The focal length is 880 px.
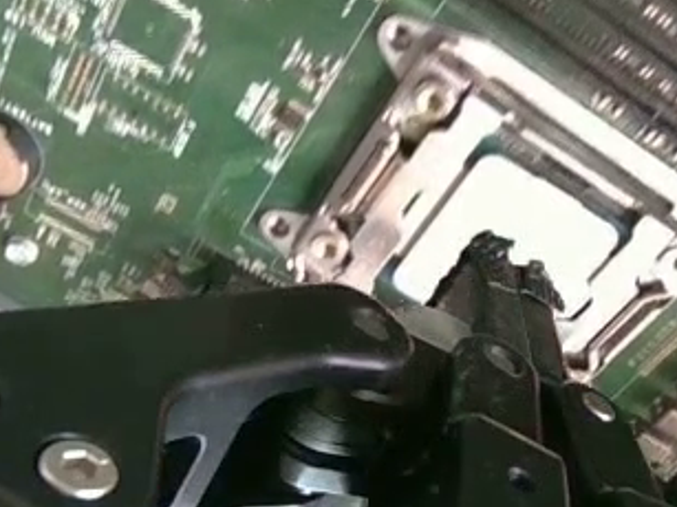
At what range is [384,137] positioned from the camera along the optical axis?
0.641 feet

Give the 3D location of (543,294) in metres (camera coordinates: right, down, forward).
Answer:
(0.036, 0.007, 0.150)

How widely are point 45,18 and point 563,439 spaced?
0.150 meters

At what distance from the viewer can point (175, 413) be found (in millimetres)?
86

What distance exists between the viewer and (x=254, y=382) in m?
0.094

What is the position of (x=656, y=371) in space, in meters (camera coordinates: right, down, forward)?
(0.084, 0.031, 0.222)

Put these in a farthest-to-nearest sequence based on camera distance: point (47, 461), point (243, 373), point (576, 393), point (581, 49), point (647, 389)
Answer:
point (647, 389) → point (581, 49) → point (576, 393) → point (243, 373) → point (47, 461)

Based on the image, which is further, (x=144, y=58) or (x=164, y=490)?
(x=144, y=58)

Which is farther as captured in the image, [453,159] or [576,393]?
[453,159]

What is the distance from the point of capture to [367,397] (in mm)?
107

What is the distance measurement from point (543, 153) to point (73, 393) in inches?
5.38

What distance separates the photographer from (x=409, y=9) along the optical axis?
0.615ft

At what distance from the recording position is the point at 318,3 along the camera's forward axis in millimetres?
190

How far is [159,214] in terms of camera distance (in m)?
0.224

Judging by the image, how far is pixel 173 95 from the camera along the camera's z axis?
207 millimetres

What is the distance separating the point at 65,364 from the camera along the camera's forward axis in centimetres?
8.2

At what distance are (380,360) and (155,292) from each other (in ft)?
0.447

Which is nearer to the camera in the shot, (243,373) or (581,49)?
(243,373)

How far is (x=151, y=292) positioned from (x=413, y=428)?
0.447 ft

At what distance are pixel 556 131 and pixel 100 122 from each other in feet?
0.344

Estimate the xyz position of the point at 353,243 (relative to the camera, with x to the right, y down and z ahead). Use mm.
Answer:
(4, -2, 210)

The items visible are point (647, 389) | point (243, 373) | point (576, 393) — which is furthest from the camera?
point (647, 389)

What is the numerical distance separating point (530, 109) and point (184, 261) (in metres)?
0.095
